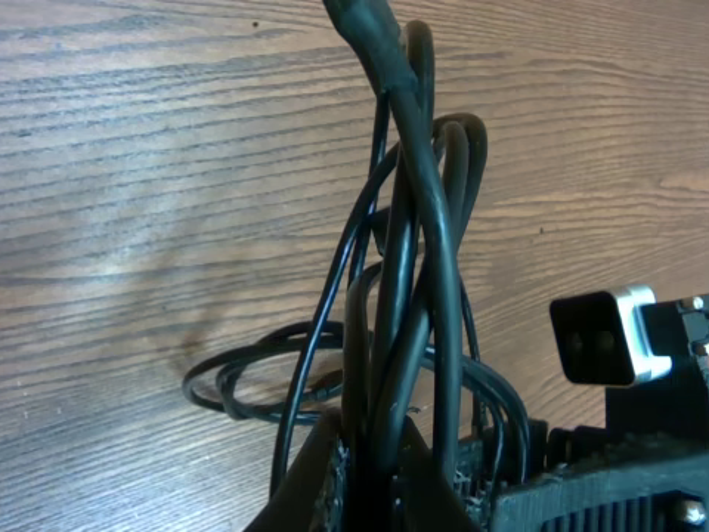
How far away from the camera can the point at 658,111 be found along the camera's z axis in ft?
1.68

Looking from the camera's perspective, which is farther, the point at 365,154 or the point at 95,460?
the point at 365,154

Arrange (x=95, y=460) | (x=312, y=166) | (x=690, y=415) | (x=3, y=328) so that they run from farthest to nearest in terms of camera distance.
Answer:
(x=312, y=166) → (x=95, y=460) → (x=3, y=328) → (x=690, y=415)

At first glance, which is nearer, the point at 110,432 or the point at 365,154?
the point at 110,432

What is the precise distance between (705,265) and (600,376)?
20.69 inches

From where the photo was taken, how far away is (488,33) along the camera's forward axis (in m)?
0.37

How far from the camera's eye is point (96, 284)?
240mm

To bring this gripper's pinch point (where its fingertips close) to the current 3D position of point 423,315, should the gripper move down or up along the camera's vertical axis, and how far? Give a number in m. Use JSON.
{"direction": "up", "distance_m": 0.026}

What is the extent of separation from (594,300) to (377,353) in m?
0.15

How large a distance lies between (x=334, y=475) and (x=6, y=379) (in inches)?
8.51

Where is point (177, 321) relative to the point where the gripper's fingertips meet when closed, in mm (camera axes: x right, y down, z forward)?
(-97, -4, 165)

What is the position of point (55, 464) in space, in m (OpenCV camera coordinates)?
(-0.143, 0.095, 0.234)

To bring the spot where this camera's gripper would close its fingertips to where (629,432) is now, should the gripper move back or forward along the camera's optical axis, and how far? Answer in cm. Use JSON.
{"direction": "forward", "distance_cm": 9.7}

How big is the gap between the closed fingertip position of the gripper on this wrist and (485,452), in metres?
0.12

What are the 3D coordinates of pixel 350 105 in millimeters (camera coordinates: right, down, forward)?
(-2, -103, 309)

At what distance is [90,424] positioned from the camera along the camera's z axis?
0.790ft

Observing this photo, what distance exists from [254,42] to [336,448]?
25.8 centimetres

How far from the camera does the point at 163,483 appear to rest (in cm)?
26.0

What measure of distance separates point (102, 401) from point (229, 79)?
182 millimetres

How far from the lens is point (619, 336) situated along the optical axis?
184 millimetres

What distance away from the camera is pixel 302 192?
295 millimetres

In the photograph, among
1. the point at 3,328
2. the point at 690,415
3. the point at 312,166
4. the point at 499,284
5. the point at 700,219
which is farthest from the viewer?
the point at 700,219

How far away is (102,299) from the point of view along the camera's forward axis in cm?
24.2

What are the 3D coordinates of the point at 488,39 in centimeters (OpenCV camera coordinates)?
(10.5, -17.8, 37.1)

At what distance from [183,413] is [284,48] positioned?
0.21m

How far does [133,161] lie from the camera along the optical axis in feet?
0.81
